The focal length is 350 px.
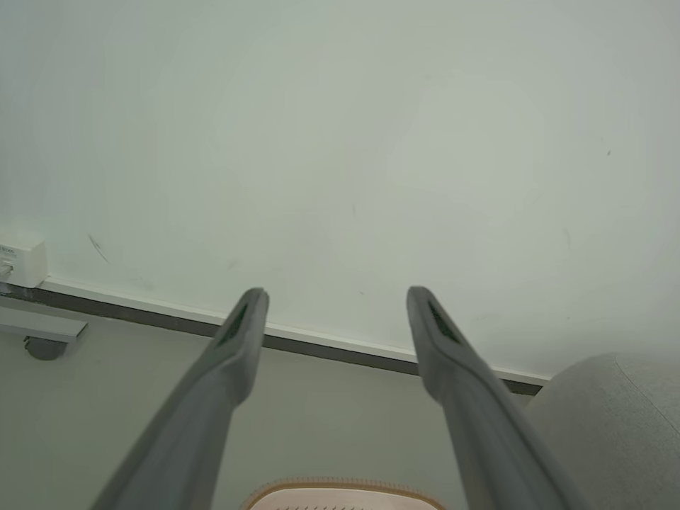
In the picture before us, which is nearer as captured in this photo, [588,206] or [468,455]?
[468,455]

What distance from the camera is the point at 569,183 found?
0.65 metres

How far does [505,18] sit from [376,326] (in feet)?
1.97

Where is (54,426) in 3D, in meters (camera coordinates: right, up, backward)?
(-0.457, -0.275, -0.510)

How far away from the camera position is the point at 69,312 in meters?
0.70

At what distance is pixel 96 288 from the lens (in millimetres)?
698

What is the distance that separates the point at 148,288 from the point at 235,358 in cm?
73.2

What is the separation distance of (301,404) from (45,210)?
61.7 centimetres

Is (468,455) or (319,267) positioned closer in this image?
(468,455)

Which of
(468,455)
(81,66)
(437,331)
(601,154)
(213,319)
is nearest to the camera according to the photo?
(468,455)

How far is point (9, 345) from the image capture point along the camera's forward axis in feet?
1.98

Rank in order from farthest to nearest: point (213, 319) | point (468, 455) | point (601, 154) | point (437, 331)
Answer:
point (213, 319)
point (601, 154)
point (437, 331)
point (468, 455)

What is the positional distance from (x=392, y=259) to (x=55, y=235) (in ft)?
2.17

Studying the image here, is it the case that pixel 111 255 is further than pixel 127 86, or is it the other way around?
pixel 111 255

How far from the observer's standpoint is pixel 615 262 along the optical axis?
0.73 meters

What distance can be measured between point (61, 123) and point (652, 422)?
996 mm

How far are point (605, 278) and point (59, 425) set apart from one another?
1.07 metres

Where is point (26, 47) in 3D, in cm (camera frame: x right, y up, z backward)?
(-48.1, 32.1, -50.2)

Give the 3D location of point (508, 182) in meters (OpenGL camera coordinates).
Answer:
(0.306, 0.131, -0.638)

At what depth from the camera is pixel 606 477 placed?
1.506 feet

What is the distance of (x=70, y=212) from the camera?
622 mm

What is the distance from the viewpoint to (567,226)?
68.4 centimetres

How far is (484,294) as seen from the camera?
0.75m
